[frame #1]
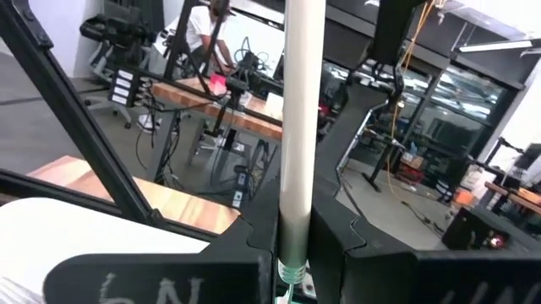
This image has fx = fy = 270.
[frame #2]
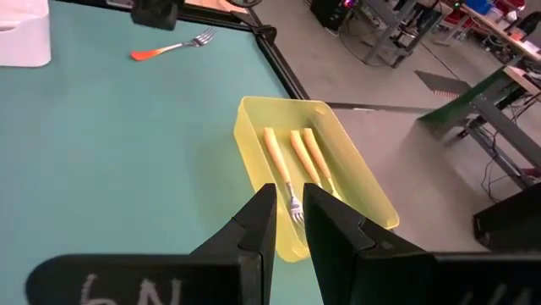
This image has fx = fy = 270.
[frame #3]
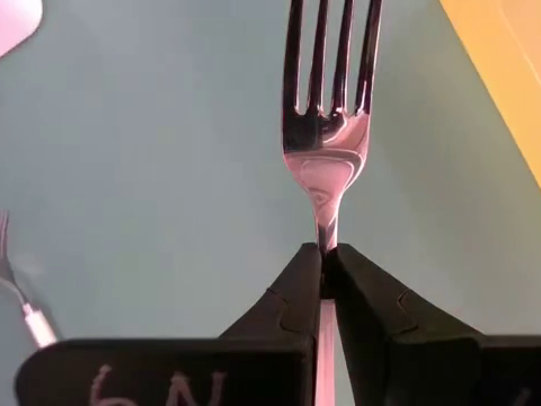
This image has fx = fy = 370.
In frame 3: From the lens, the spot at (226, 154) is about 28.4 cm away.
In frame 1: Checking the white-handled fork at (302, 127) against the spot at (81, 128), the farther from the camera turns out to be the spot at (81, 128).
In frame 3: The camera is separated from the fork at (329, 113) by 10.8 cm.
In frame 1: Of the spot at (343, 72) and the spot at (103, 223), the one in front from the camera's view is the spot at (103, 223).
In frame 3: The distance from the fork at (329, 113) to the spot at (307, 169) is 1.8 cm.
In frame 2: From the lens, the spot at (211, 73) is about 54.6 cm away.
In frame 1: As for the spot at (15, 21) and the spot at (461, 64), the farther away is the spot at (461, 64).
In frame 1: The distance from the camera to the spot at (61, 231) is 23.8 cm.
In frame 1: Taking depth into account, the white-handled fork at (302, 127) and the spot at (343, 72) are 433.5 cm apart.
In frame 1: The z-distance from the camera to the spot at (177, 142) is 141.8 cm.
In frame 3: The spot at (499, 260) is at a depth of 25.2 cm.
